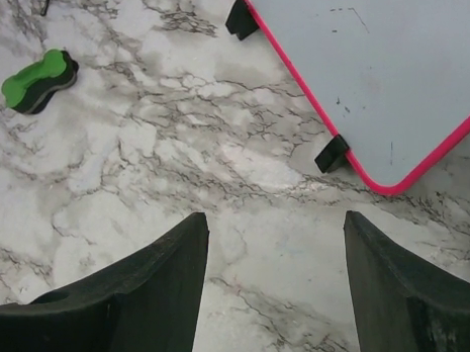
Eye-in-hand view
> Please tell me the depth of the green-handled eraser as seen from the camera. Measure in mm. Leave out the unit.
385
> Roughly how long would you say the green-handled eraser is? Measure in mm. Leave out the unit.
76
